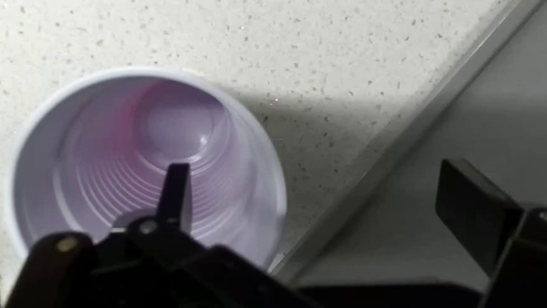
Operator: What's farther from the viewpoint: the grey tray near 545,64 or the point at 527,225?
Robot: Farther: the grey tray near 545,64
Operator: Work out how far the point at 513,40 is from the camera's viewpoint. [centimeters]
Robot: 26.4 cm from the camera.
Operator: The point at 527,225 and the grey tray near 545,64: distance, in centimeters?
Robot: It comes to 19.2 cm.
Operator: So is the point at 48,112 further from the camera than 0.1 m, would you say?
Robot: yes
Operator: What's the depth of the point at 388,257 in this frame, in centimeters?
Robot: The point at 388,257 sits about 29.5 cm away.
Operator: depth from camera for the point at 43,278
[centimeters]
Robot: Maybe 9.2 cm.
